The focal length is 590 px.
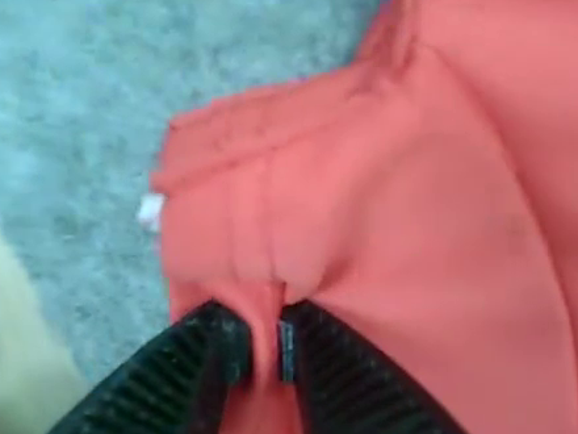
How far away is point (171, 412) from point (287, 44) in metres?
0.061

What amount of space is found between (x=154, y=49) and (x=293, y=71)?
0.074 ft

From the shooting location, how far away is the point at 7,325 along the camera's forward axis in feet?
0.403

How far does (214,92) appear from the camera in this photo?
0.099 m

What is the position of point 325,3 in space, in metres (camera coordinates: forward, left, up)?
(0.092, -0.006, 0.033)

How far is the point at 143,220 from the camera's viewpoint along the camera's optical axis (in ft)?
0.362

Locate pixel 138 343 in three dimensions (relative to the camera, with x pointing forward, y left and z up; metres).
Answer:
(0.123, 0.031, -0.026)

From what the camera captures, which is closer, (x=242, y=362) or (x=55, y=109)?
(x=55, y=109)

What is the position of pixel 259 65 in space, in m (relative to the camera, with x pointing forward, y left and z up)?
(0.097, 0.005, 0.024)

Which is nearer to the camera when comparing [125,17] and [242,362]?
[125,17]

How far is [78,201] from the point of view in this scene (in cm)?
10.9

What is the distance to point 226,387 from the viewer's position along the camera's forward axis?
116mm

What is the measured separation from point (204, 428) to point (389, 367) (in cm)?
3.3

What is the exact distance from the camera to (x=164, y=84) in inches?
3.88

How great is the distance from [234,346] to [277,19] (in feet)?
0.204

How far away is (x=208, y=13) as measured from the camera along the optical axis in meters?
0.093

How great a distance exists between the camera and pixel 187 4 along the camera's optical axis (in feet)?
0.305

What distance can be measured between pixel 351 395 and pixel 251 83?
0.177 ft

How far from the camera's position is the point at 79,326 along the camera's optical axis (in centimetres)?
12.2

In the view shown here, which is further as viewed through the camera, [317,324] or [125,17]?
[317,324]

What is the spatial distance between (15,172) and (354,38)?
63 millimetres
